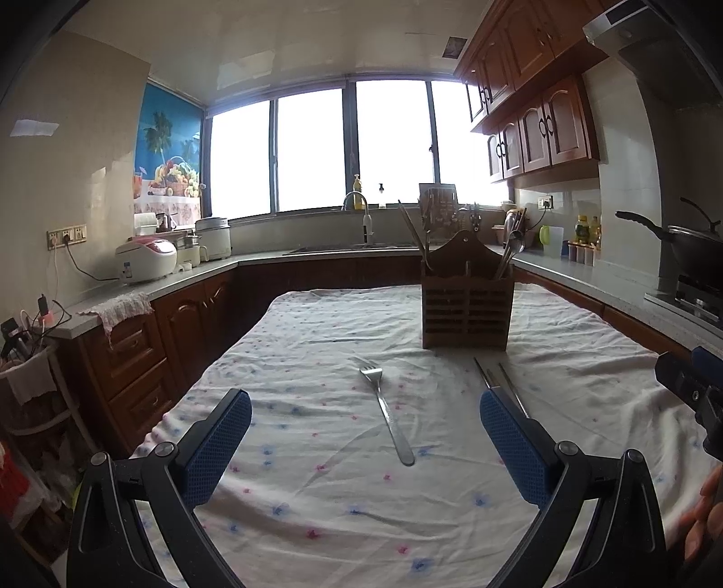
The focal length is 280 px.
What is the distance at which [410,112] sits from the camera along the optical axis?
5.953ft

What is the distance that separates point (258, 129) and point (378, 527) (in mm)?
2585

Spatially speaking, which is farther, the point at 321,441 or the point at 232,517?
the point at 321,441

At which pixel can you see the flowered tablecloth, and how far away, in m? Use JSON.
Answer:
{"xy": [316, 498], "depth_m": 0.180}

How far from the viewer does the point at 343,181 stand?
2.015 metres

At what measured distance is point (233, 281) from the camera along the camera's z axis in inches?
57.37

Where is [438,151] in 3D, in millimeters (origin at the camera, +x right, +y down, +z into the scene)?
(568, -1249, 1895)

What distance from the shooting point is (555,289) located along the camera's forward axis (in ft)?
2.532

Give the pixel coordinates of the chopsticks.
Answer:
[514,391]

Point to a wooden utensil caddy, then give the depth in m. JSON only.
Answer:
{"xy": [468, 301], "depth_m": 0.402}

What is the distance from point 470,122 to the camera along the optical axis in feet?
5.427

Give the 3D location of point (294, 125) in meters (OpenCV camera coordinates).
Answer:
(-0.594, -1.521, 1.884)

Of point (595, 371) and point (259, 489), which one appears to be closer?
point (259, 489)

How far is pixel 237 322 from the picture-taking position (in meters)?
1.495

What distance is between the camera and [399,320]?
0.562m

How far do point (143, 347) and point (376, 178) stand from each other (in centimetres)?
190.2

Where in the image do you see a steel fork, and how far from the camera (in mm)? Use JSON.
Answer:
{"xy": [387, 407], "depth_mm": 298}

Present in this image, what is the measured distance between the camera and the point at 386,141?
1.904 m

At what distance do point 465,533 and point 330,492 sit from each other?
0.109 meters

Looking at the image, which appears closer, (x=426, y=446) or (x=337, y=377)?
(x=426, y=446)

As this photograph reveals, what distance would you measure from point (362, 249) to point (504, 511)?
4.723 ft
